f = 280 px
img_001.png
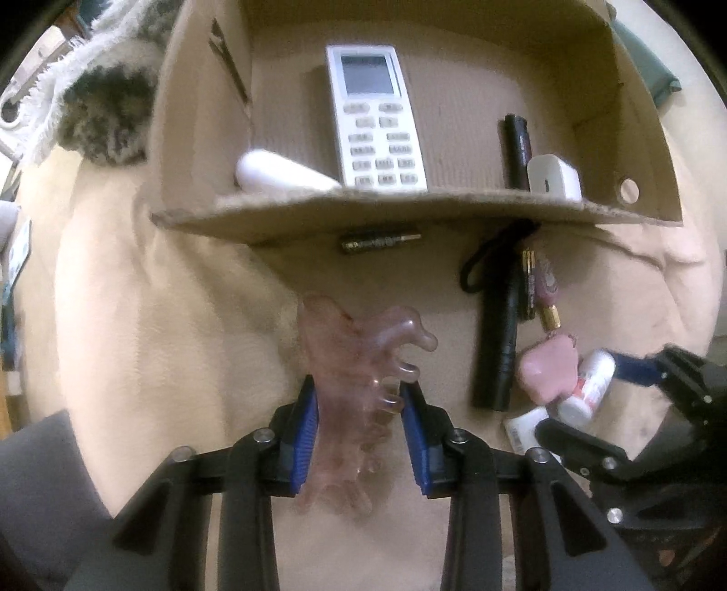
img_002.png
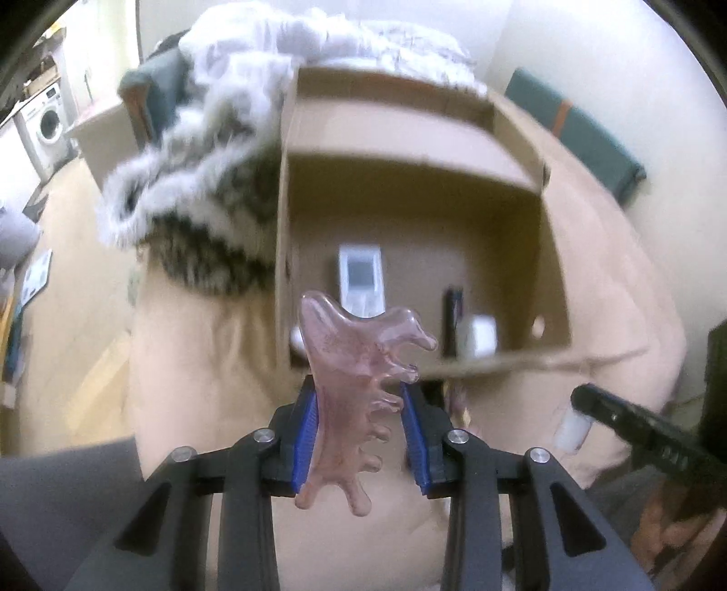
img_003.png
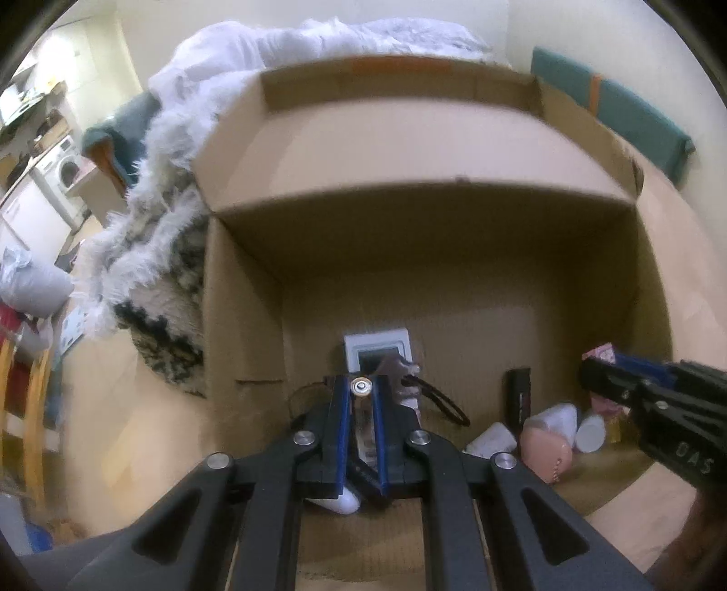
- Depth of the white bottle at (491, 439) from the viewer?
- 6.5in
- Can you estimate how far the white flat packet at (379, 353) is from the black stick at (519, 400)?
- 4.6in
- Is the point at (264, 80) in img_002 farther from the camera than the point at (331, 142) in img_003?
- yes
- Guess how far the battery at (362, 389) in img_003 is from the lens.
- 4.5in
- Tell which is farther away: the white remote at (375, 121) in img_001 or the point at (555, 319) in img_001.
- the point at (555, 319) in img_001
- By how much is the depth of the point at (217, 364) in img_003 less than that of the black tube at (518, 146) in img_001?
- 1.0in
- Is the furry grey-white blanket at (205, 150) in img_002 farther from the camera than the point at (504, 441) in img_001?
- yes
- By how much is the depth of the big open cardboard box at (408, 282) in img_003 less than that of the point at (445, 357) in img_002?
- 3.3in
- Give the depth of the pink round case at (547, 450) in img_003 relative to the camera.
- 5.4in
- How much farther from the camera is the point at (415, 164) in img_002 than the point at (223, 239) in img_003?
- 3.9in
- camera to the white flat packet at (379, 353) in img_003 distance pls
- 7.3in
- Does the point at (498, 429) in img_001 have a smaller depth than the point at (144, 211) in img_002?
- yes
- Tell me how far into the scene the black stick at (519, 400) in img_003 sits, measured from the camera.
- 7.1in
